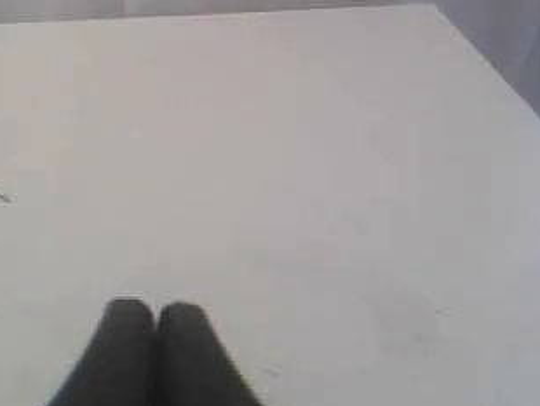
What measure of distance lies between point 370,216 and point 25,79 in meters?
0.290

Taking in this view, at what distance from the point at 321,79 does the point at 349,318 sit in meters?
0.247

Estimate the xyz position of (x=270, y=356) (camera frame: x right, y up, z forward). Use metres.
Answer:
(0.000, -0.068, 0.397)

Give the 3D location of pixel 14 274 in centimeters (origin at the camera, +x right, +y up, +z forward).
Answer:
(-13.3, -3.8, 44.0)

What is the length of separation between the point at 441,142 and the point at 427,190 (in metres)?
0.058

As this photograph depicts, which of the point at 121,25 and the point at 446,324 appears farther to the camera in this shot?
the point at 121,25

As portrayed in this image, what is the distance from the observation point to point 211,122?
0.569 metres

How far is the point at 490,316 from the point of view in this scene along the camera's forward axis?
0.420 m

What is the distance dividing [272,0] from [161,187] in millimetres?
310

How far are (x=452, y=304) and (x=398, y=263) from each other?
0.035m

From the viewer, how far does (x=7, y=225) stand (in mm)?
473

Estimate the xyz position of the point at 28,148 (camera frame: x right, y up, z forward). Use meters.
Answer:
(-0.154, 0.034, 0.536)

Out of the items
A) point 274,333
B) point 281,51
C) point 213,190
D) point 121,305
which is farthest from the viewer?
point 281,51

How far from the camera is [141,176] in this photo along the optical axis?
0.515 m

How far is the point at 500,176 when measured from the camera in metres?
0.516

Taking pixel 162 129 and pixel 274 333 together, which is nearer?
pixel 274 333

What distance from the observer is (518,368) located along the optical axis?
0.394m

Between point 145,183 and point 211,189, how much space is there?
4.0cm

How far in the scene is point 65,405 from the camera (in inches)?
3.13

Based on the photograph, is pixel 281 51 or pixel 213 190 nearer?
pixel 213 190

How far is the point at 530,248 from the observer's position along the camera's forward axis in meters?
0.462

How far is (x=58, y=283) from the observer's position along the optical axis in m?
0.436

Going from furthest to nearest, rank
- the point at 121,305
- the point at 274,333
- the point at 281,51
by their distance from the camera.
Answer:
1. the point at 281,51
2. the point at 274,333
3. the point at 121,305
